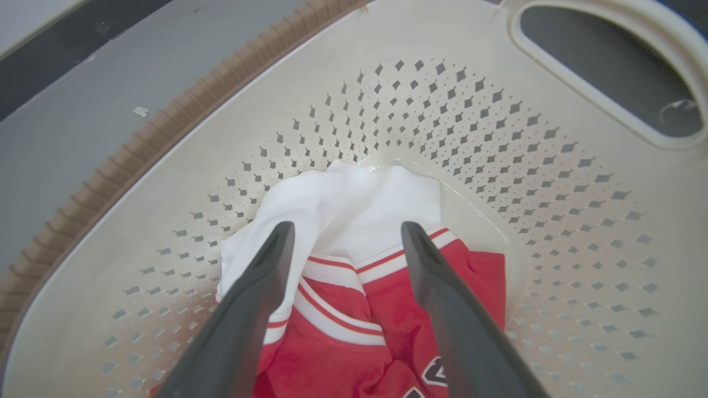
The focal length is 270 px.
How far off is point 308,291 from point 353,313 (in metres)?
0.034

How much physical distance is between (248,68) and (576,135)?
0.548ft

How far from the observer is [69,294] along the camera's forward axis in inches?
4.27

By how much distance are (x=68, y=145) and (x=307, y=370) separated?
0.342 metres

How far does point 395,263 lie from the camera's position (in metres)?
0.212

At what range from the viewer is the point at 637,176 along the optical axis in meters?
0.129

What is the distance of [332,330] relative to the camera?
0.178 metres

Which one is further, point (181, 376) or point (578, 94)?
point (578, 94)

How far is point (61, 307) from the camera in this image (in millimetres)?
106

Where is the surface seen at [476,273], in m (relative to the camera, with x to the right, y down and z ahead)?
(0.092, 0.061, 0.202)

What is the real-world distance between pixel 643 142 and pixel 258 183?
0.670ft

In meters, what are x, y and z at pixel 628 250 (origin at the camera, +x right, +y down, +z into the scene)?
(0.150, 0.032, 0.142)

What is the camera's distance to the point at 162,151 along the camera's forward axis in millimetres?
110

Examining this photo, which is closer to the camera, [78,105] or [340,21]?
[340,21]

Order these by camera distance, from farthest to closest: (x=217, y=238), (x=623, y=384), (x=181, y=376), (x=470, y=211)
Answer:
(x=470, y=211)
(x=217, y=238)
(x=623, y=384)
(x=181, y=376)

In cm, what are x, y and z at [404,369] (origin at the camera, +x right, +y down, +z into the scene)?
(3.2, 11.2, 16.9)

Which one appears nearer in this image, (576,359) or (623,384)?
(623,384)

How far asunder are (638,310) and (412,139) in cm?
17.0

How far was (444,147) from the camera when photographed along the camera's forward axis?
0.216 m

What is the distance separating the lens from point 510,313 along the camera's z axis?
0.659ft

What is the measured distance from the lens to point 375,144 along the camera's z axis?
235 millimetres

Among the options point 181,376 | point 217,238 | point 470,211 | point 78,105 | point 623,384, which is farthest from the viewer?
point 78,105

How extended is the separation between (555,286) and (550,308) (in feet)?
0.052
